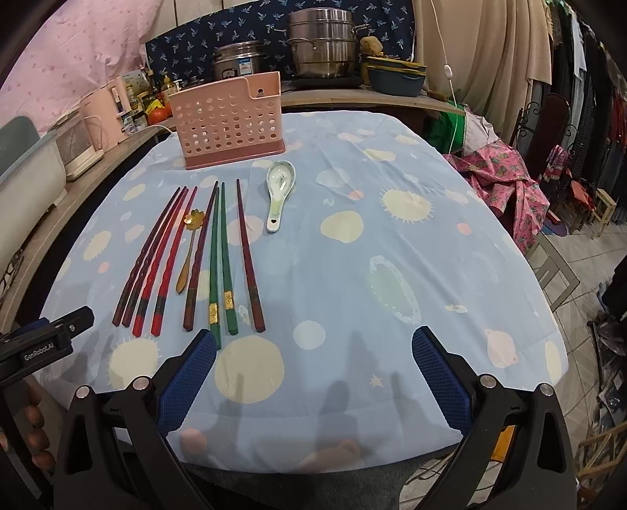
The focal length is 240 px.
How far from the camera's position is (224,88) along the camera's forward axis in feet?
0.915

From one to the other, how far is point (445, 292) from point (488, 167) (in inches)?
33.58

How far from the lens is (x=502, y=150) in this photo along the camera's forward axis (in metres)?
0.683

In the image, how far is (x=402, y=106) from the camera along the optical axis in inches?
27.31

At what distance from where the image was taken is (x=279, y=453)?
0.378 feet

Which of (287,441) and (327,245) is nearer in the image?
(287,441)

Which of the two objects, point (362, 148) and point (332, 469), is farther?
point (362, 148)

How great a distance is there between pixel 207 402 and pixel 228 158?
1.216ft

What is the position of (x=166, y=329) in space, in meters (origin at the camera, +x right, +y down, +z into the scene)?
(-0.128, 0.057, 0.176)

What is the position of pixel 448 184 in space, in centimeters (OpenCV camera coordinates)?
(19.8, -11.7, 30.9)

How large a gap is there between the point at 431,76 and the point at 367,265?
1.264 metres

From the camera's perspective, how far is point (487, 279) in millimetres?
198

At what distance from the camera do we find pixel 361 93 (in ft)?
2.282

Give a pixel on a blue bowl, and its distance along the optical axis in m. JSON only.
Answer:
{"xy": [396, 75], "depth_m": 0.621}

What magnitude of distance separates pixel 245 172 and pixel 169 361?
32.0cm

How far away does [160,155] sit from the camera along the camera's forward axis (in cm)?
44.6

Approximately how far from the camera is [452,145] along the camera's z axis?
77.9 centimetres

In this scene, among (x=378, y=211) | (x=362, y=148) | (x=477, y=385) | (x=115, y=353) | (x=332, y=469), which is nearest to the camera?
(x=477, y=385)
